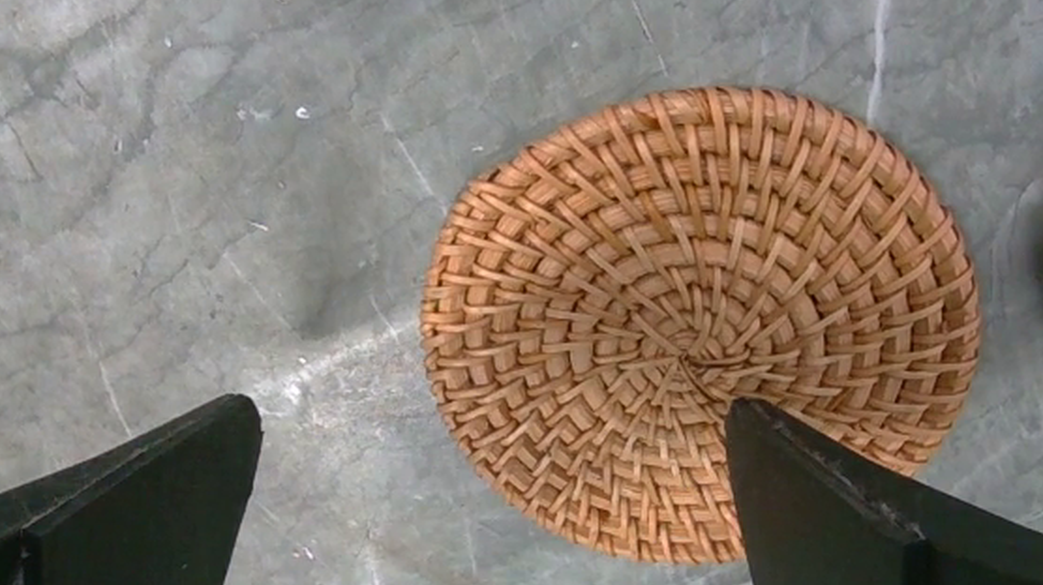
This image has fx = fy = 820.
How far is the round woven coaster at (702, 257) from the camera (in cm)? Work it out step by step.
True size ≈ 9.7 cm
Opposite edges: (456, 439), (935, 199)
Size in the image = √((935 - 456)² + (439 - 199)²) = 536 px
Distance from the camera = focal length · true size / size in the image = 820 · 9.7 / 536 = 14.8 cm
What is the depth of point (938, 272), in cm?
13.9
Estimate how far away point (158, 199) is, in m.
0.15
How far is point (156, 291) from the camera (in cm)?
16.3
